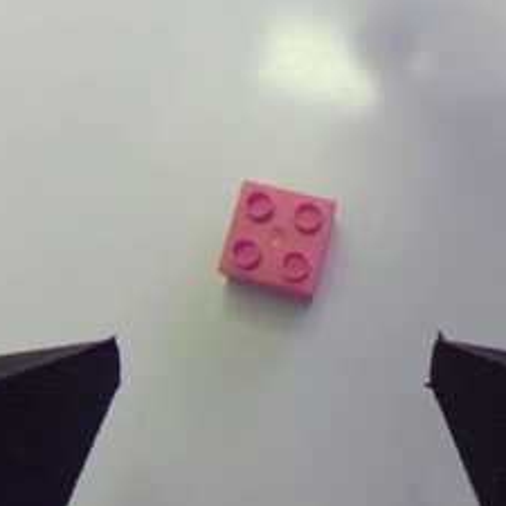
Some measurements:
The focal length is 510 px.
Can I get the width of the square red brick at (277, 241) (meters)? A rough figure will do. 0.03 meters
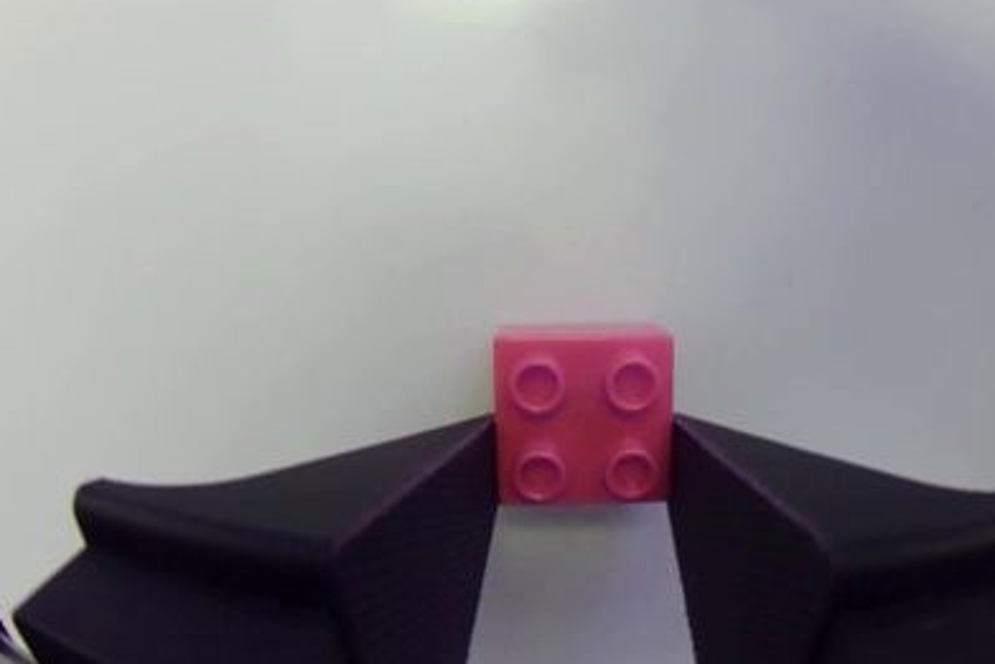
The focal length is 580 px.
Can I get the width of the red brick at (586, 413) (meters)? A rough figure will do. 0.03 meters
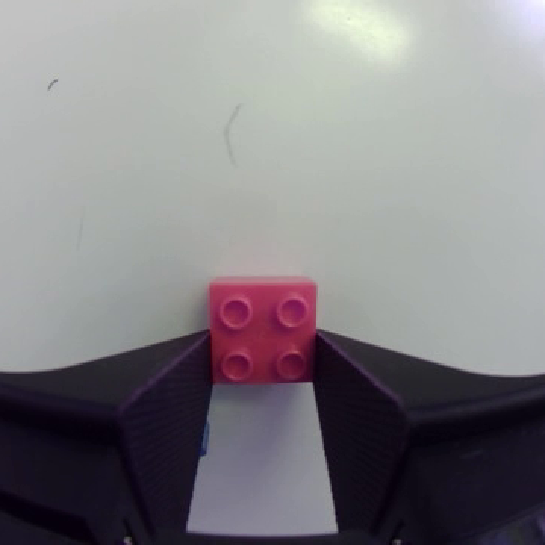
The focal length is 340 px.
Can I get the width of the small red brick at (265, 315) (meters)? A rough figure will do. 0.03 meters
